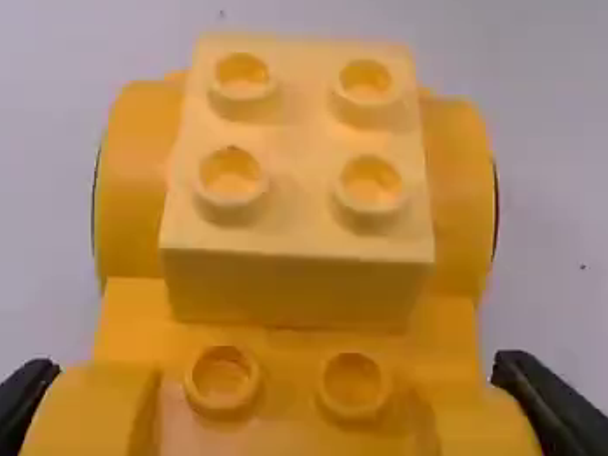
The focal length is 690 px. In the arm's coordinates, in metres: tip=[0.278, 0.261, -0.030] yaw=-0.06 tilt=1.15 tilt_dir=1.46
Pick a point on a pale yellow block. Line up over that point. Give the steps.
Pale yellow block: at (294, 189)
Going straight down, the gripper lands at: (283, 395)
Offset right in the picture ≈ 0.000 m
Offset up in the picture ≈ 0.017 m
Picture right, in the arm's axes = (cos(yaw), sin(yaw)) = (cos(-0.06), sin(-0.06)) = (0.998, -0.060)
Picture up, in the arm's axes = (-sin(yaw), cos(yaw)) = (0.060, 0.998)
Move = offset right * picture right + offset up * picture up = 0.000 * (0.998, -0.060) + 0.017 * (0.060, 0.998) = (0.001, 0.017) m
New position = tip + move = (0.278, 0.261) + (0.001, 0.017) = (0.279, 0.278) m
Length of the move = sqrt(0.001^2 + 0.017^2) = 0.017 m
Lined up to begin with (within 0.02 m)? 0.017 < 0.02, so yes
